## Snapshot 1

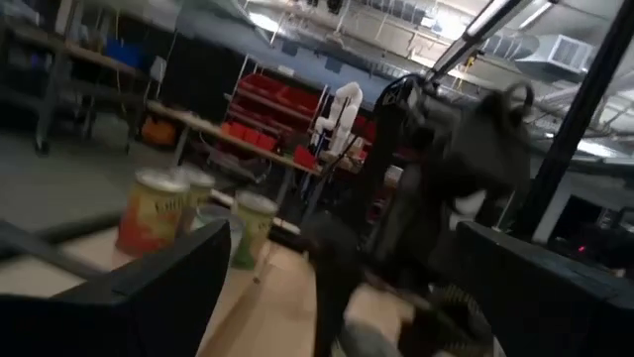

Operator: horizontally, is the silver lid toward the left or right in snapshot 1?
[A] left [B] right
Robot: [A]
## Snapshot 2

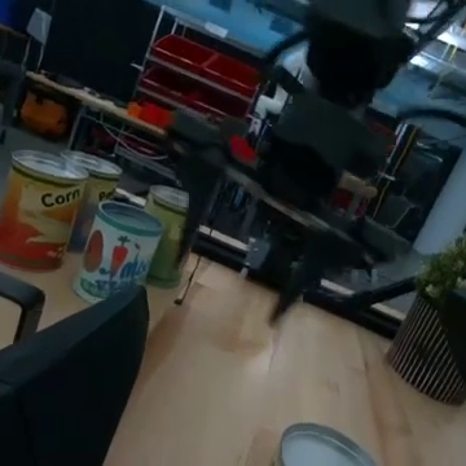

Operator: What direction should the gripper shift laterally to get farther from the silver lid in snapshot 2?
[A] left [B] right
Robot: [A]
